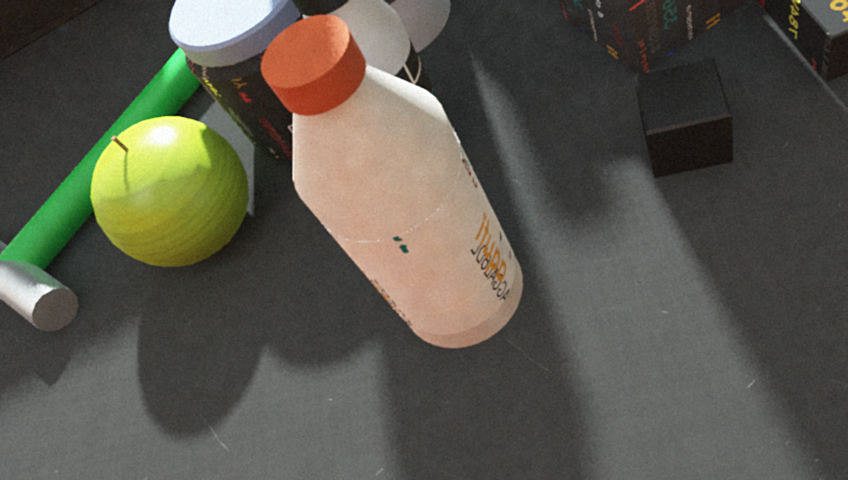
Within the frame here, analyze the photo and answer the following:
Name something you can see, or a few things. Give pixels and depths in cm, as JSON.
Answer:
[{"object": "bottle", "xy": [393, 186], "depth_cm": 24.5}]

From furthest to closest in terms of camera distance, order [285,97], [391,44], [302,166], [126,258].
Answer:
1. [126,258]
2. [391,44]
3. [302,166]
4. [285,97]

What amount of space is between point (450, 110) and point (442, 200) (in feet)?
0.550

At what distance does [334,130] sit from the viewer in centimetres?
23.5

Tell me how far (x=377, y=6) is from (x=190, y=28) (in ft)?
0.385

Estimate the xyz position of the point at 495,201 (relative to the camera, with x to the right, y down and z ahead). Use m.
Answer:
(0.036, -0.019, 0.373)

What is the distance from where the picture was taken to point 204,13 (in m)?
0.381

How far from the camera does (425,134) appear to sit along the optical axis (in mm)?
248

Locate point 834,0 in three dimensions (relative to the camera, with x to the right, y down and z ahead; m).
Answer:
(0.182, -0.106, 0.329)

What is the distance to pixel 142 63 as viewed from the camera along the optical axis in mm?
552

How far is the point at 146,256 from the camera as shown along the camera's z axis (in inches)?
15.14

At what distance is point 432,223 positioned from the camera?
0.263 m

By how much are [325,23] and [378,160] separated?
0.150 feet

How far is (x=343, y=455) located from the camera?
12.98 inches

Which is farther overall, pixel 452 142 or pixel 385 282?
pixel 385 282

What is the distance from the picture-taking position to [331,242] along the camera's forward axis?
397 mm

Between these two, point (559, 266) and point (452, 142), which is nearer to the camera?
point (452, 142)

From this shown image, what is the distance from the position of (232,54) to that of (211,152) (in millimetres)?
51
